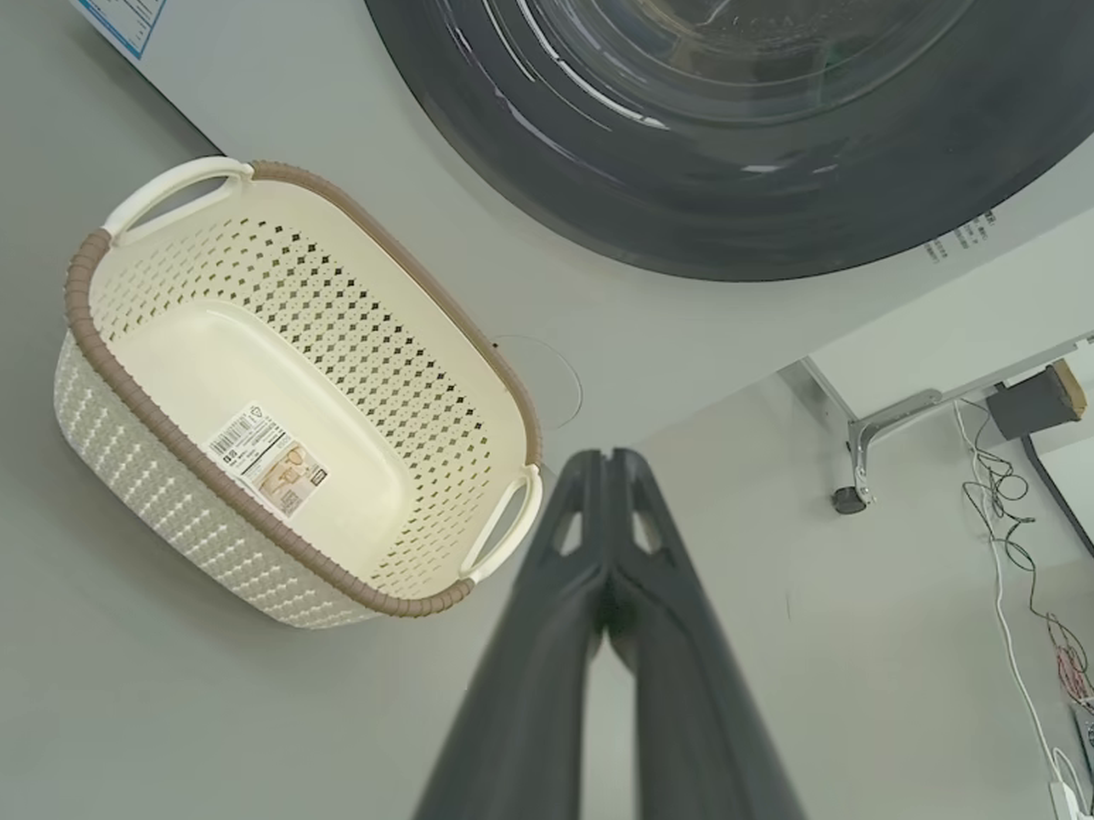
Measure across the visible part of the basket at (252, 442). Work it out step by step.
Actual size ≈ 24.3 cm
Edges: (160, 535), (425, 271)
Size in the image = √((425 − 160)² + (535 − 271)²) = 374 px
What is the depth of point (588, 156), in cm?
46.1
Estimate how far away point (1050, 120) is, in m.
0.372
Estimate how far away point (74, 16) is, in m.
0.557
